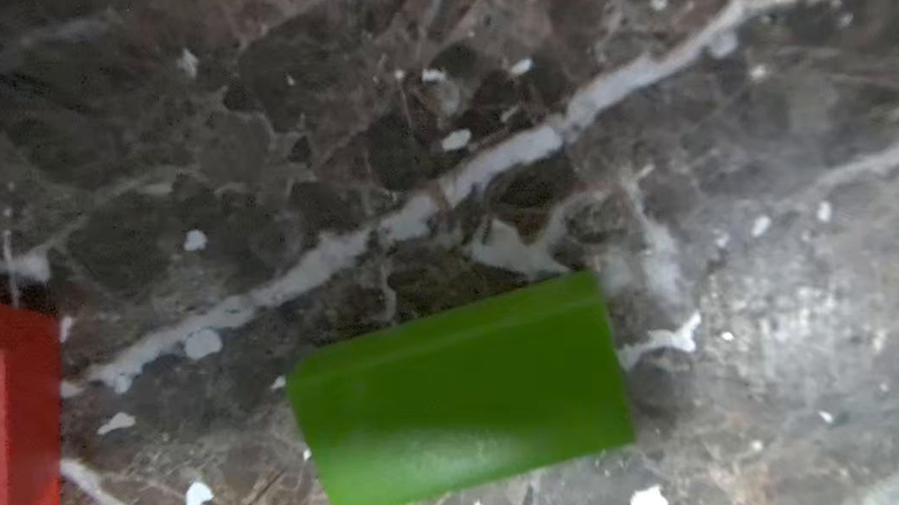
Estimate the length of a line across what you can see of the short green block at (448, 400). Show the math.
True size ≈ 5.9 cm
Endpoints: (304, 440), (617, 354)
Size in pixels = sqrt((617 - 304)^2 + (440 - 354)^2) = 325 px
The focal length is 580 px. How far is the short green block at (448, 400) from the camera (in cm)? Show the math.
Depth = focal length * true size / size in pixels = 580 * 5.9 / 325 = 10.5 cm
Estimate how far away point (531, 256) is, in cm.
11.3
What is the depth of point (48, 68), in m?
0.104
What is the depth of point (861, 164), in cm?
10.6
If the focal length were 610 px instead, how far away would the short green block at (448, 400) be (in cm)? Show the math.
Depth = focal length * true size / size in pixels = 610 * 5.9 / 325 = 11.1 cm
